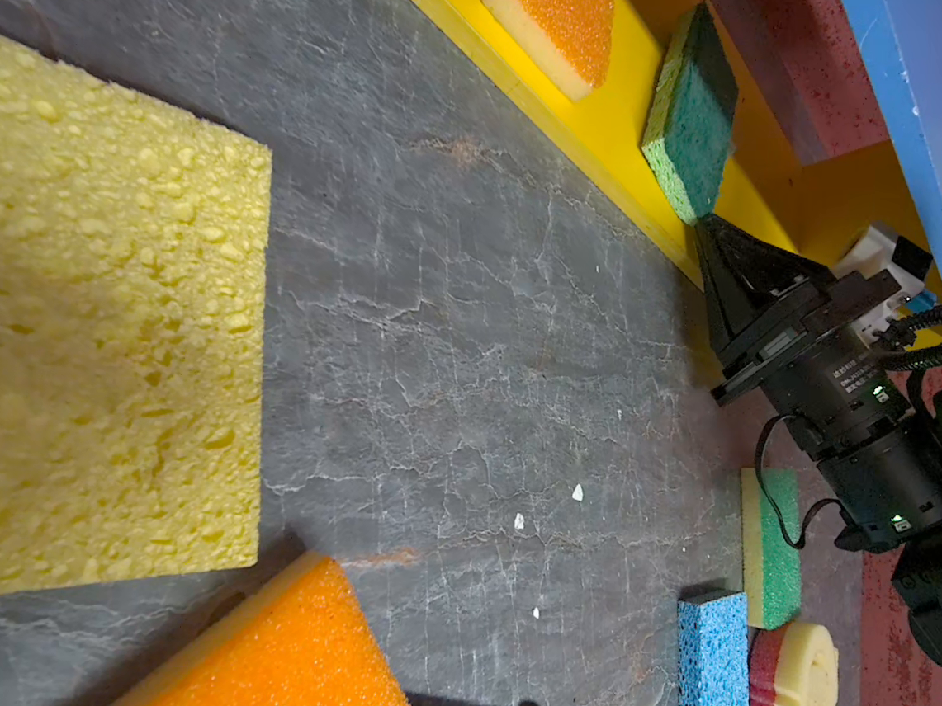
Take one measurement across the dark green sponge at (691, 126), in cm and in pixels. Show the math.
True size ≈ 12.2 cm
Opposite edges: (671, 205), (717, 31)
Size in the image = √((717 - 671)² + (205 - 31)²) = 180 px
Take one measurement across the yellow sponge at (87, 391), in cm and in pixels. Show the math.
True size ≈ 11.9 cm
Opposite edges: (72, 586), (113, 84)
Size in the image = √((113 - 72)² + (586 - 84)²) = 504 px
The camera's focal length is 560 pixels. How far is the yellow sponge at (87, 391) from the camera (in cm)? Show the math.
Depth = focal length × true size / size in the image = 560 × 11.9 / 504 = 13.2 cm
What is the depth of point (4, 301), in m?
0.13
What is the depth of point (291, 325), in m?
0.19
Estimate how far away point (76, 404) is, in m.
0.14
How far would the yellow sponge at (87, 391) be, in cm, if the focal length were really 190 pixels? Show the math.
Depth = focal length × true size / size in the image = 190 × 11.9 / 504 = 4.5 cm
